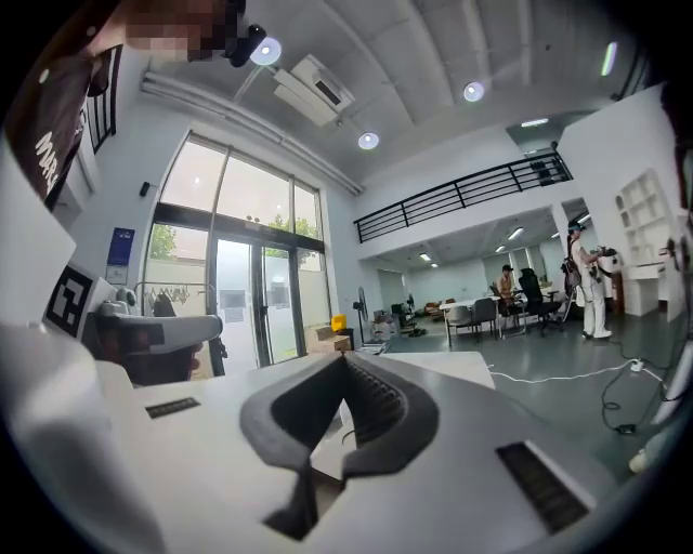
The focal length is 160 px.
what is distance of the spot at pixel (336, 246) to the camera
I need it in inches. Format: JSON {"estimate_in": 146.4}
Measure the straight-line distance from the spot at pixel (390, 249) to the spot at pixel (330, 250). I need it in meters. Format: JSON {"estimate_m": 1.414}
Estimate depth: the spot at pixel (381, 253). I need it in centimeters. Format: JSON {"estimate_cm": 399.1}
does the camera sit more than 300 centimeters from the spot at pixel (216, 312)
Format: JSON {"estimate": false}
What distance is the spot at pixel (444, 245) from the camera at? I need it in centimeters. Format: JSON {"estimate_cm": 402.1}
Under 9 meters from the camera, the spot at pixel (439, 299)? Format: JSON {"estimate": true}
